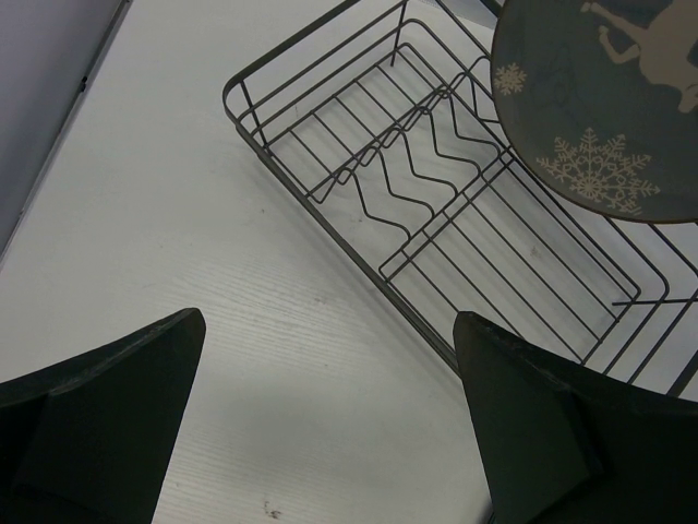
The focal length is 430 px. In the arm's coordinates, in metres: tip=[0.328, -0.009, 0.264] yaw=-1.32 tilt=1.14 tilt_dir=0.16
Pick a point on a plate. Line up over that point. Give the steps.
Plate: pixel (592, 146)
Spot straight below the gripper: (286, 354)
Error right in the image ≈ 0.213 m
Error up in the image ≈ 0.147 m
Image right, in the arm's axes = (cos(yaw), sin(yaw)) = (cos(-1.32), sin(-1.32)) = (0.248, -0.969)
Image up, in the arm's axes = (-sin(yaw), cos(yaw)) = (0.969, 0.248)
Move = error right × image right + error up × image up = 0.213 × (0.248, -0.969) + 0.147 × (0.969, 0.248) = (0.195, -0.170) m
Goal = tip + move = (0.328, -0.009) + (0.195, -0.170) = (0.523, -0.179) m
Length of the move = √(0.195² + (-0.170)²) = 0.259 m
Lined up before the move (within 0.02 m)? 0.259 ≥ 0.02, so no
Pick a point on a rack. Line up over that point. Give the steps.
Rack: pixel (378, 130)
Spot straight below the gripper: (286, 354)
Error right in the image ≈ 0.085 m
Error up in the image ≈ 0.227 m
Image right, in the arm's axes = (cos(yaw), sin(yaw)) = (cos(-1.32), sin(-1.32)) = (0.248, -0.969)
Image up, in the arm's axes = (-sin(yaw), cos(yaw)) = (0.969, 0.248)
Move = error right × image right + error up × image up = 0.085 × (0.248, -0.969) + 0.227 × (0.969, 0.248) = (0.241, -0.026) m
Goal = tip + move = (0.328, -0.009) + (0.241, -0.026) = (0.569, -0.035) m
Length of the move = √(0.241² + (-0.026)²) = 0.242 m
Lined up before the move (within 0.02 m)? 0.242 ≥ 0.02, so no
